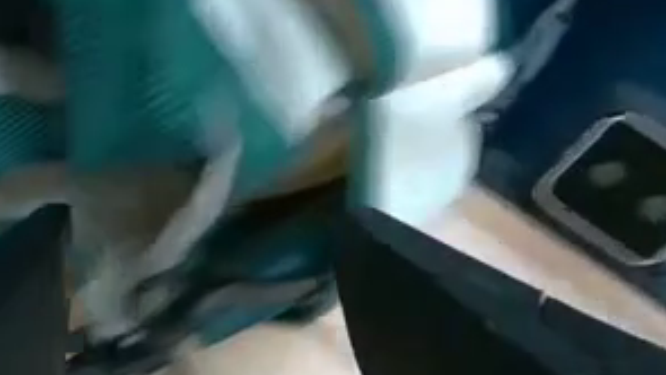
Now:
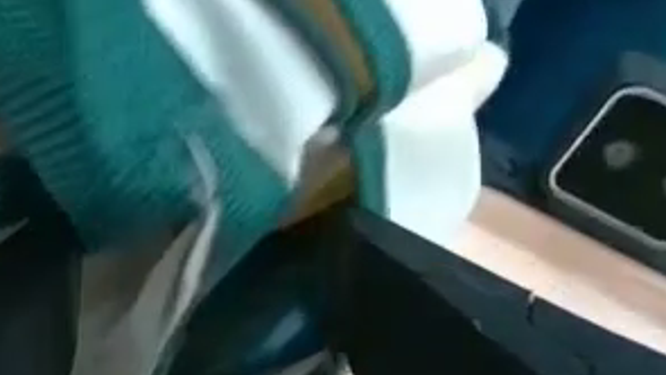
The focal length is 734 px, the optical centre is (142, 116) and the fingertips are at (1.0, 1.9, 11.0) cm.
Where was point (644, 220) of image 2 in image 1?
[623, 236]
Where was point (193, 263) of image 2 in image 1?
[203, 192]
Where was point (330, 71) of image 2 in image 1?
[345, 53]
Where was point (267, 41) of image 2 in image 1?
[295, 23]
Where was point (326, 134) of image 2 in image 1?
[334, 102]
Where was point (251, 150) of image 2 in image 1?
[266, 108]
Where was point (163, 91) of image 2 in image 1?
[203, 55]
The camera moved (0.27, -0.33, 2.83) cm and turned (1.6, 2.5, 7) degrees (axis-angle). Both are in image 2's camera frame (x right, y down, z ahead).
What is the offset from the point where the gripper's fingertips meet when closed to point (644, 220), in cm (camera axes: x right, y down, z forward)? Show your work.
In image 1: (623, 236)
Lens distortion: small
Corrected for the turn = (623, 236) rotated by (-1.6, -2.5, -7) degrees = (592, 197)
Parallax in x = 592 - 644 = -52 px
Pixels from centre = 592 - 142 = 450 px
Depth = (focal length · move right - pixels from centre · move ahead) / parallax = (734 · 0.27 - 450 · 2.83) / (-52) = (198.18 - 1273.5) / (-52) = -1075.32 / (-52) = 20.7 cm
Right of the camera ≈ 14.4 cm
Down from the camera ≈ 3.0 cm
From the fingertips = (right, down, depth) - fingertips = (14.4, 3.0, 20.7) - (1.0, 1.9, 11.0) = (13.4, 1.1, 9.7) cm
Would closing now pinch that exact spot? no
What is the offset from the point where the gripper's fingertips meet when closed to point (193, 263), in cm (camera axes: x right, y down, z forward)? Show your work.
In image 1: (203, 192)
Lens distortion: small
Corrected for the turn = (203, 192) rotated by (-1.6, -2.5, -7) degrees = (181, 206)
Parallax in y = 206 - 263 = -57 px
Pixels from centre = 206 - 116 = 90 px
Depth = (focal length · move down - pixels from centre · move ahead) / parallax = (734 · (-0.33) - 90 · 2.83) / (-57) = (-242.22 - 254.7) / (-57) = -496.92 / (-57) = 8.7 cm
Right of the camera = (x - centre x) · depth / focal length = (193 - 142) · 8.7 / 734 = 0.6 cm
Down from the camera = (y - centre y) · depth / focal length = (263 - 116) · 8.7 / 734 = 1.7 cm
From the fingertips = (right, down, depth) - fingertips = (0.6, 1.7, 8.7) - (1.0, 1.9, 11.0) = (-0.4, -0.2, -2.3) cm
Would closing now pinch that exact spot? yes
